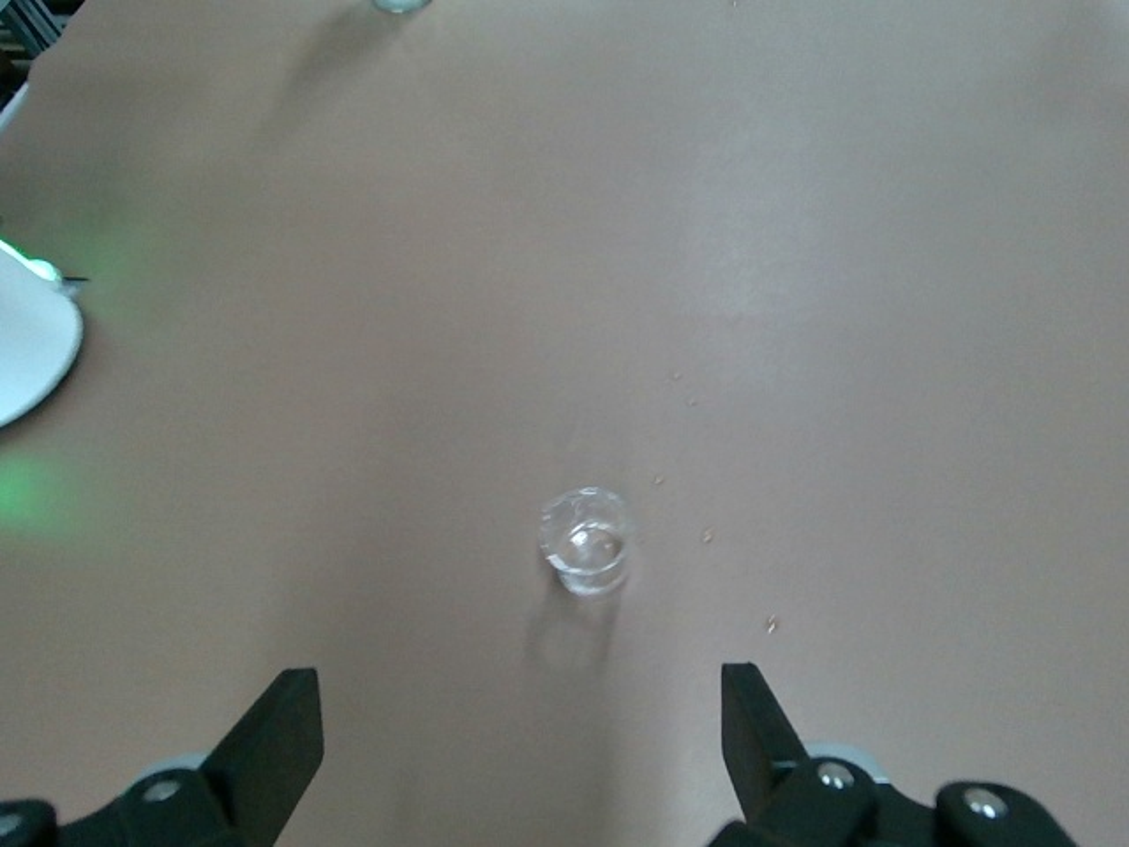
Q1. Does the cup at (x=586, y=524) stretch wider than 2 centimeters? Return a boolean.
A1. True

